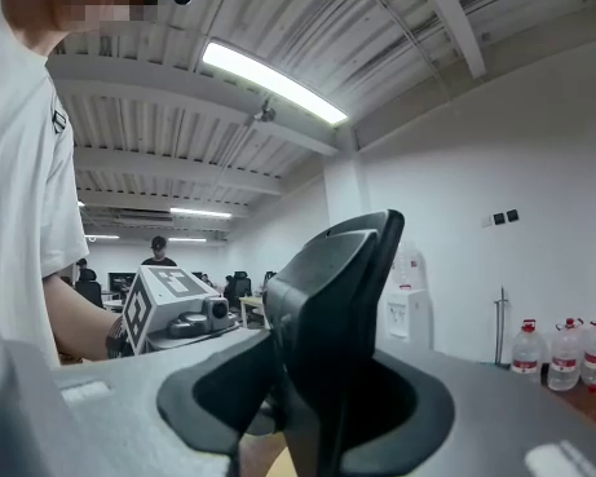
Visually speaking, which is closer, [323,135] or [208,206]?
[323,135]

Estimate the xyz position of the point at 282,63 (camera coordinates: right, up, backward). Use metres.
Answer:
(-0.148, 1.573, -1.418)

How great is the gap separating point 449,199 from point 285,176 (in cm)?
280.2

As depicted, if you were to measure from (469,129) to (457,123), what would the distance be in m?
0.145

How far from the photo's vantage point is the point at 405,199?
1.876 meters

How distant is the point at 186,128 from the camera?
6.921ft

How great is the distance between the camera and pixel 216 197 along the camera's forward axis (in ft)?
14.131

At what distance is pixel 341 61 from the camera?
1420mm

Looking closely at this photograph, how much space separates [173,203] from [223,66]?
3926 mm

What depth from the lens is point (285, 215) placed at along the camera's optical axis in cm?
368.1

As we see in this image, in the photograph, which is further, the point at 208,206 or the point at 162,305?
the point at 208,206

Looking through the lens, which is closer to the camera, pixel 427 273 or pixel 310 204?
pixel 427 273

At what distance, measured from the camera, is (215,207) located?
4.556 m

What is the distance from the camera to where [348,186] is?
2263 mm

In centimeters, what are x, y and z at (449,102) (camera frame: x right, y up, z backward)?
(145.3, 132.2, -137.2)

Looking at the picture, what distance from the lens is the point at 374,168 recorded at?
2160 mm

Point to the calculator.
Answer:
[330,340]

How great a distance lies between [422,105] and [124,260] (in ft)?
21.307
